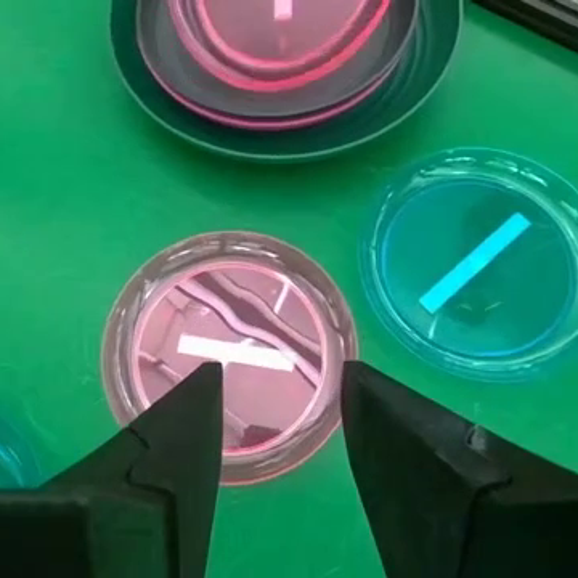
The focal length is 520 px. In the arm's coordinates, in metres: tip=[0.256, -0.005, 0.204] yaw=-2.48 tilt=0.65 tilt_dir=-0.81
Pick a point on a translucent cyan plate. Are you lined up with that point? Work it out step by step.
Translucent cyan plate: at (487, 256)
Spot straight below the gripper: (276, 420)
Gap right in the picture ≈ 0.144 m
Gap up in the picture ≈ 0.106 m
Picture right, in the arm's axes = (cos(yaw), sin(yaw)) = (cos(-2.48), sin(-2.48)) = (-0.789, -0.614)
Picture up, in the arm's axes = (-sin(yaw), cos(yaw)) = (0.614, -0.789)
Move = gap right × picture right + gap up × picture up = 0.144 × (-0.789, -0.614) + 0.106 × (0.614, -0.789) = (-0.049, -0.172) m
Goal = tip + move = (0.256, -0.005) + (-0.049, -0.172) = (0.207, -0.177) m
Distance to move = √((-0.049)² + (-0.172)²) = 0.179 m
Lined up (within 0.02 m)? 0.179 ≥ 0.02, so no
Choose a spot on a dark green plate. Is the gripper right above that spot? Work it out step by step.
Dark green plate: at (309, 143)
Spot straight below the gripper: (276, 420)
Gap right in the picture ≈ 0.027 m
Gap up in the picture ≈ 0.181 m
Picture right, in the arm's axes = (cos(yaw), sin(yaw)) = (cos(-2.48), sin(-2.48)) = (-0.789, -0.614)
Picture up, in the arm's axes = (-sin(yaw), cos(yaw)) = (0.614, -0.789)
Move = gap right × picture right + gap up × picture up = 0.027 × (-0.789, -0.614) + 0.181 × (0.614, -0.789) = (0.090, -0.159) m
Goal = tip + move = (0.256, -0.005) + (0.090, -0.159) = (0.346, -0.164) m
Distance to move = √(0.090² + (-0.159)²) = 0.183 m
Lined up (within 0.02 m)? 0.183 ≥ 0.02, so no
